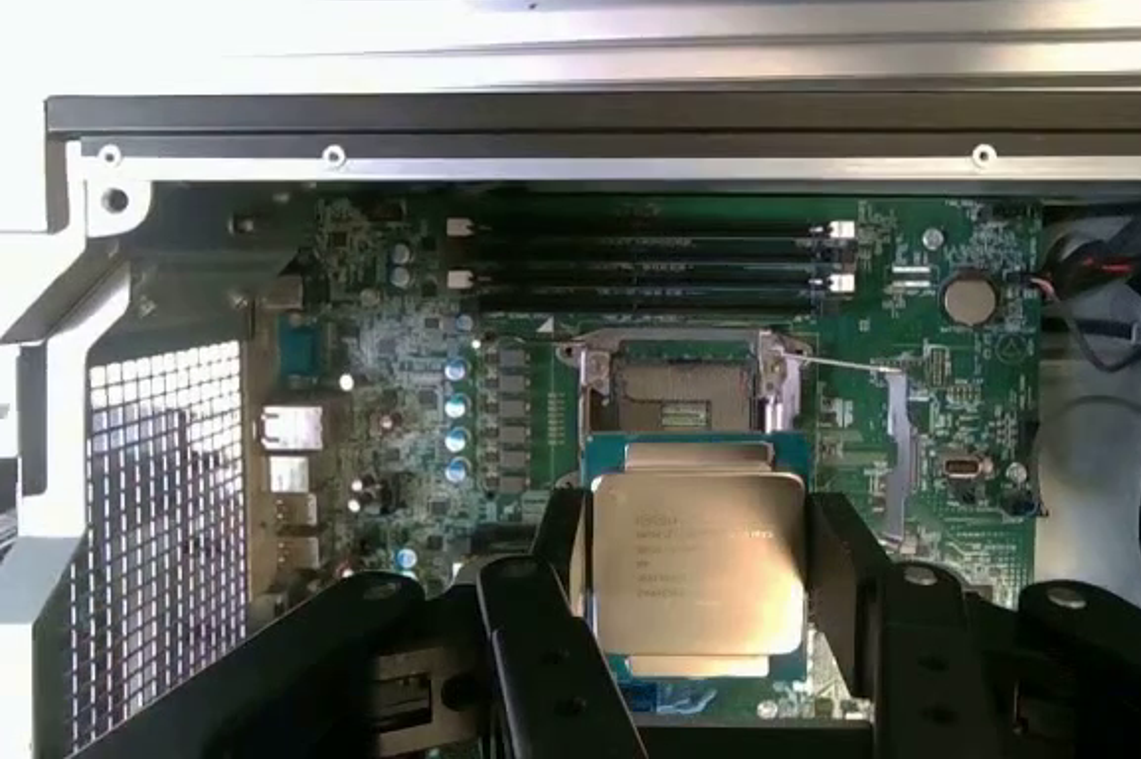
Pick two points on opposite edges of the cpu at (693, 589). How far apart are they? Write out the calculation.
Physical size: about 4.2 cm
Endpoints: (693, 437), (693, 676)
Size in the image = 676 - 437 = 239 px
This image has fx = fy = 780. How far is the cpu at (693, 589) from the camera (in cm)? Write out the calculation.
Distance from the camera = focal length * physical size / size in the image = 780 * 4.2 / 239 = 13.7 cm
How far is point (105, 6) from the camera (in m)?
0.347
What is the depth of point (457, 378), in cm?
31.3
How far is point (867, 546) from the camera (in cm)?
11.9
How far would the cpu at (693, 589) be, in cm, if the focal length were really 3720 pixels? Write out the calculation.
Distance from the camera = focal length * physical size / size in the image = 3720 * 4.2 / 239 = 65.4 cm
